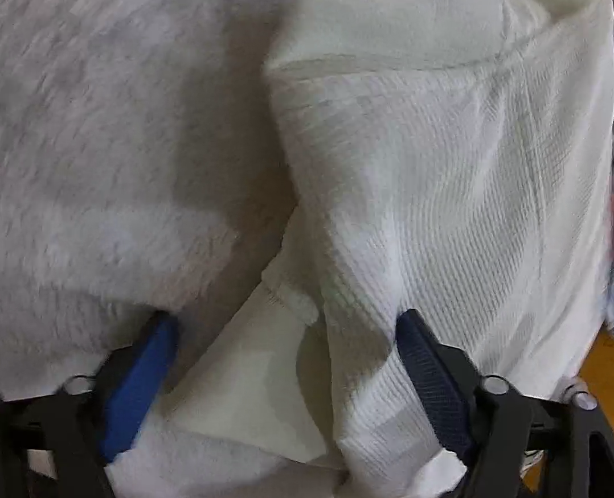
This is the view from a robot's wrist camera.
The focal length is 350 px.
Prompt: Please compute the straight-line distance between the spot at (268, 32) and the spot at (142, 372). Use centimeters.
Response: 10.9

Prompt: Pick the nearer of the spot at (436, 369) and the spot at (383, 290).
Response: spot at (436, 369)

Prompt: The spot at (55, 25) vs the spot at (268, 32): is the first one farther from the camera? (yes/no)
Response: No

